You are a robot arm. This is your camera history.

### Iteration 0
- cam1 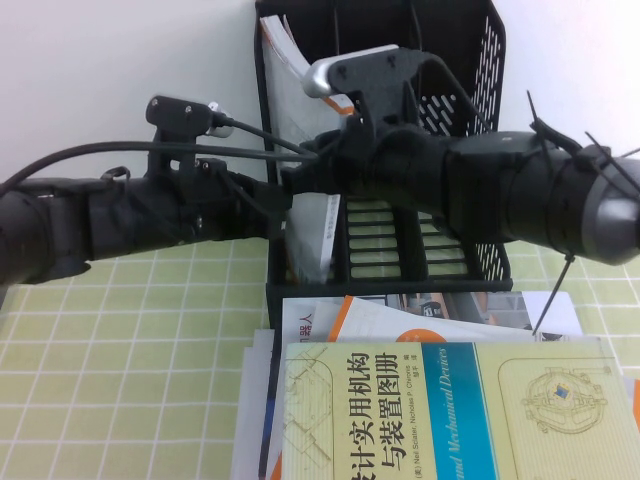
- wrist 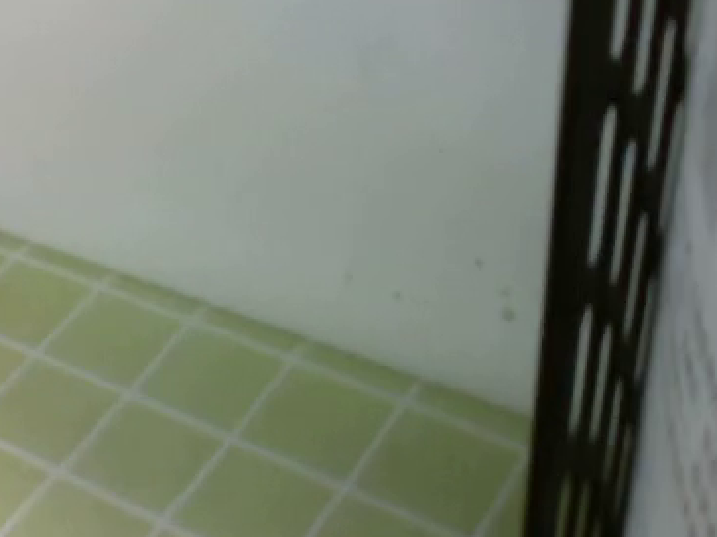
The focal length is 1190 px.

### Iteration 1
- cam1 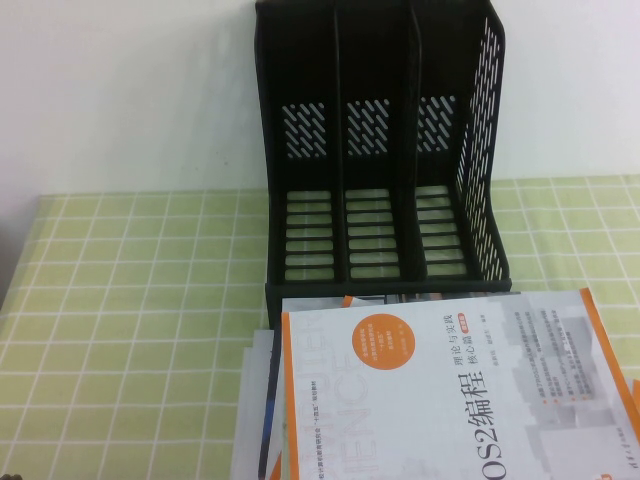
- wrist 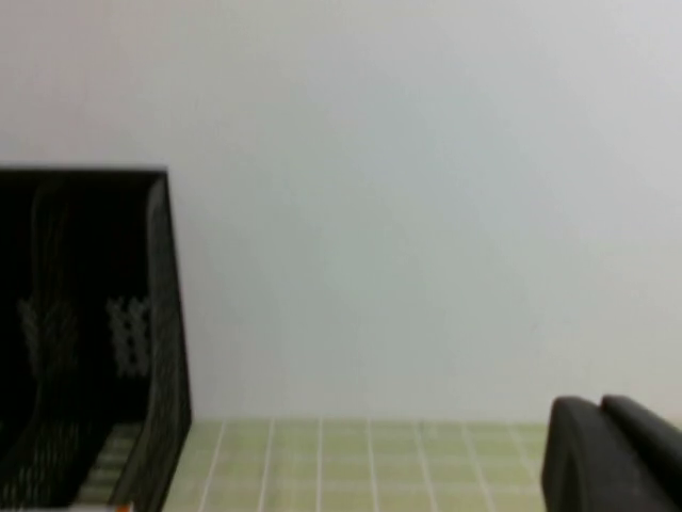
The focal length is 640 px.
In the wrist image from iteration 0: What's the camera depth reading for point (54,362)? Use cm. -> 51.1
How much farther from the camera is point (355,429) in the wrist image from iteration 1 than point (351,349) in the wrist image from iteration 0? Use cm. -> 12.7
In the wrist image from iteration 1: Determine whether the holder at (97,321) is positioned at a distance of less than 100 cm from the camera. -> yes
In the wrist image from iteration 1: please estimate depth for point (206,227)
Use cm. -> 56.5
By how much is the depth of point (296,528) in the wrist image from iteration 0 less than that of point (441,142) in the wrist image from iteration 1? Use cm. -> 10.9
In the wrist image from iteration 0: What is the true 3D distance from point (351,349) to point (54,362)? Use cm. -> 13.0
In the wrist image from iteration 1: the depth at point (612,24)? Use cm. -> 52.7
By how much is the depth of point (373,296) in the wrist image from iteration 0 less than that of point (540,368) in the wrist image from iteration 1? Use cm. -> 16.1
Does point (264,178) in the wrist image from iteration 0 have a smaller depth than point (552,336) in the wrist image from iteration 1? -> yes
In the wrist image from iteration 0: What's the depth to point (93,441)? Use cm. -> 47.8
